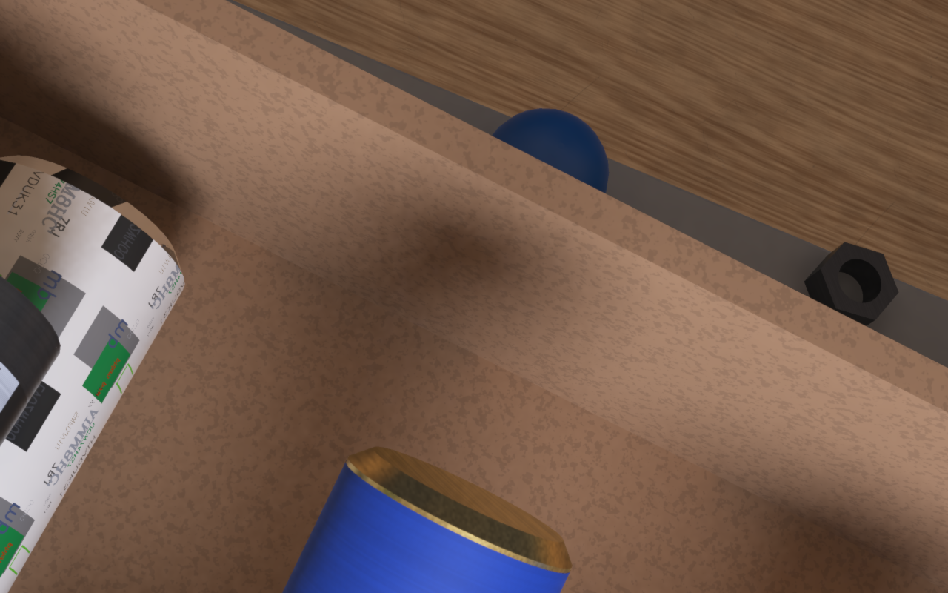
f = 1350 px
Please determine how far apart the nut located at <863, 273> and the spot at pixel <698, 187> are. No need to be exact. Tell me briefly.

~0.91 meters

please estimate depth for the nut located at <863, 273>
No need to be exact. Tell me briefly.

Approximately 0.48 meters.

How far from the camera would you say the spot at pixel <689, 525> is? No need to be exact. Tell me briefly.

It's about 0.44 meters away.

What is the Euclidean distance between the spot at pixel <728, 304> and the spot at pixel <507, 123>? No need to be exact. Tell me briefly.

Approximately 0.13 meters.

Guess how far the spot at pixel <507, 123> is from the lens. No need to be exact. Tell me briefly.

Around 0.44 meters.

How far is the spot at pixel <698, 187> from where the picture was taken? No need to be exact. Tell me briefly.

Estimated at 1.38 meters.

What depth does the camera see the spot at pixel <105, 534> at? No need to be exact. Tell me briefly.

The depth is 0.40 meters.

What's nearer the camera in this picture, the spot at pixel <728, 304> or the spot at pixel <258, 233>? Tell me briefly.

the spot at pixel <728, 304>

